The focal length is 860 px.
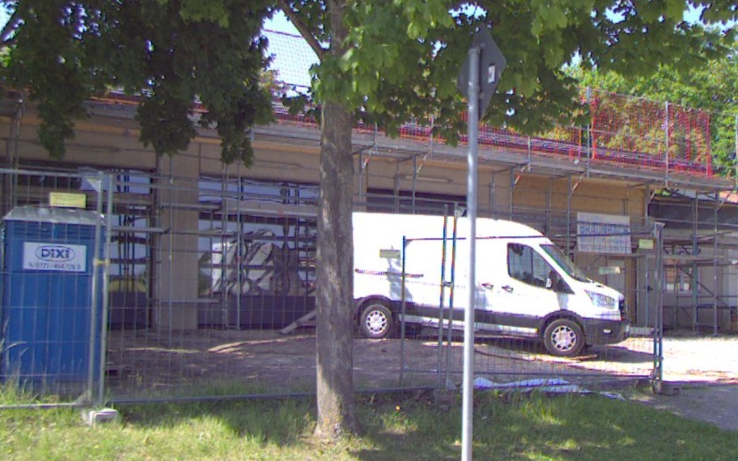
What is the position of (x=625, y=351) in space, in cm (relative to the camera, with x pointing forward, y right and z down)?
(1633, 489, 223)

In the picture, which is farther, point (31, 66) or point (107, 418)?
point (31, 66)

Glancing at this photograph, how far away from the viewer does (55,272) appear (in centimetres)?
1029

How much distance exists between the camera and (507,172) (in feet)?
74.1

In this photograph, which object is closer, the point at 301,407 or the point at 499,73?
the point at 499,73

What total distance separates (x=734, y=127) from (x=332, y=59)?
39.1 meters

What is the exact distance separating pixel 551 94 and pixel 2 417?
6.05 meters

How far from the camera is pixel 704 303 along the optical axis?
98.0ft

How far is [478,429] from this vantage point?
7.44m

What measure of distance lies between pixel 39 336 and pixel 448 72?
20.9 ft

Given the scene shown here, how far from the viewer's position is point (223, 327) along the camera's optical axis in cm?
2023

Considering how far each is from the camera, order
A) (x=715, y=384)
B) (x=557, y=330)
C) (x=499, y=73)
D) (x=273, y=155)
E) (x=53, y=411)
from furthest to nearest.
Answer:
1. (x=273, y=155)
2. (x=557, y=330)
3. (x=715, y=384)
4. (x=53, y=411)
5. (x=499, y=73)

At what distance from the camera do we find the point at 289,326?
21099mm

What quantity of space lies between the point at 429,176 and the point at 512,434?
16.3m

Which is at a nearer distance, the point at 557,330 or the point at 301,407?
the point at 301,407

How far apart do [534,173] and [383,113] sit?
1775 cm

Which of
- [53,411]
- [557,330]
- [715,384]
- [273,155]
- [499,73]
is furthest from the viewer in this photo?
[273,155]

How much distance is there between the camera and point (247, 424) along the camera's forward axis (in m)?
6.81

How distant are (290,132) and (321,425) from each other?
1280 cm

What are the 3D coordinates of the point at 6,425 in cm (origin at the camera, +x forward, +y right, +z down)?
(635, -269, 139)

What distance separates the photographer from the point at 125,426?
6.60m

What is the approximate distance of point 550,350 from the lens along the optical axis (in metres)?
15.6

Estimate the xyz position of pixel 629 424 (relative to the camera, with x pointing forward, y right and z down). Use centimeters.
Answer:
(801, 245, 176)
